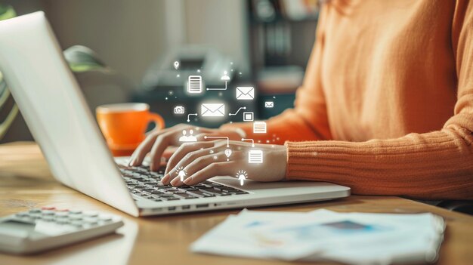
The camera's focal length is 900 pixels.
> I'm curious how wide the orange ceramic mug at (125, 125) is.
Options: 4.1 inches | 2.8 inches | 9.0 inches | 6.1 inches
4.1 inches
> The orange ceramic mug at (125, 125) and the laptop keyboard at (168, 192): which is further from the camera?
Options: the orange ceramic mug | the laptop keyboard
the orange ceramic mug
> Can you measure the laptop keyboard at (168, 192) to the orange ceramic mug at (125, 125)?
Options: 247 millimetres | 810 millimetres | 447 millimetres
447 millimetres
